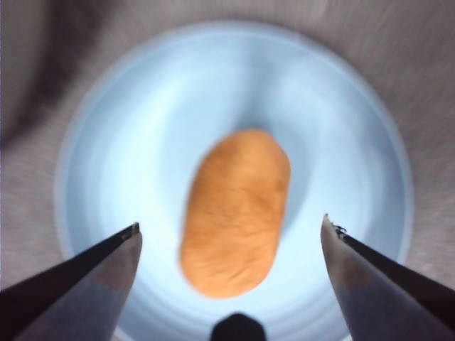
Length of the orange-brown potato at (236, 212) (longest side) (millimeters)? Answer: Around 87 mm long.
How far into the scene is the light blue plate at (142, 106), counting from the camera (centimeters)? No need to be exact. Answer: Estimated at 19 cm.
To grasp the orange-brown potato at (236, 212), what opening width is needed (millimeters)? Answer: I'd say 47 mm.
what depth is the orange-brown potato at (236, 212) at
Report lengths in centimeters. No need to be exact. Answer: It's about 15 cm away.
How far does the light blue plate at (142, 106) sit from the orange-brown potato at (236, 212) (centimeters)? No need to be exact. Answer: Somewhere around 9 cm.
